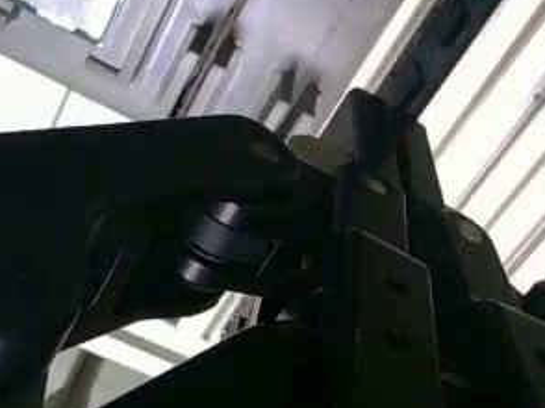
Question: Which has the larger distance to the camera, the spot at pixel (256, 101) or the spot at pixel (214, 167)?
Answer: spot at pixel (256, 101)

Question: What's the distance between the spot at pixel (447, 114) and the spot at pixel (169, 158) (m)? Round it. Just the number.
Answer: 0.20

Question: What's the distance to the spot at pixel (169, 158) from the camera position (m)? Round it. Just the number.
Answer: 0.10

Question: When you look at this picture and think about how far things are from the camera, which would you say is nearer, the spot at pixel (358, 277) or the spot at pixel (447, 114)?
Answer: spot at pixel (358, 277)

Question: Who is nearer to the camera, the spot at pixel (516, 132) or the spot at pixel (327, 138)?
Answer: spot at pixel (327, 138)

